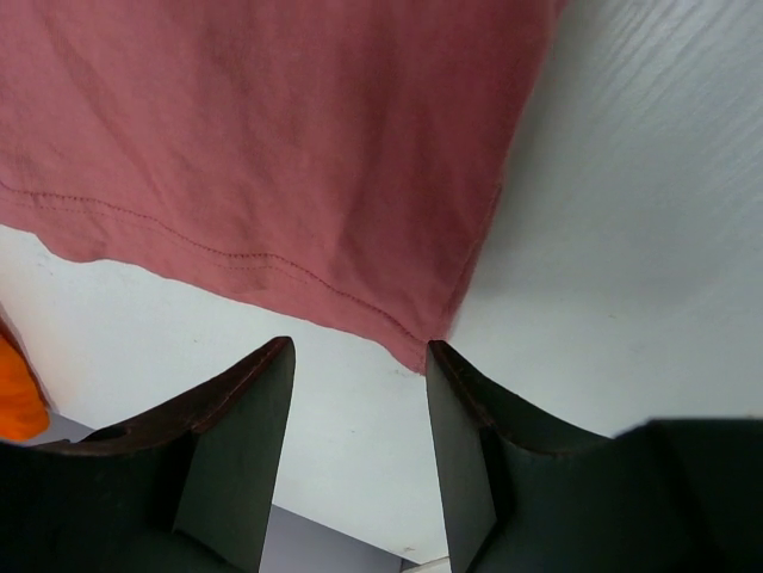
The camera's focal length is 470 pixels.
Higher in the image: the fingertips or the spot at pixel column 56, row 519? the fingertips
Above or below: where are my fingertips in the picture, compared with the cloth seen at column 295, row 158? below
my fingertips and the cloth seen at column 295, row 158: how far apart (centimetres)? 6.2
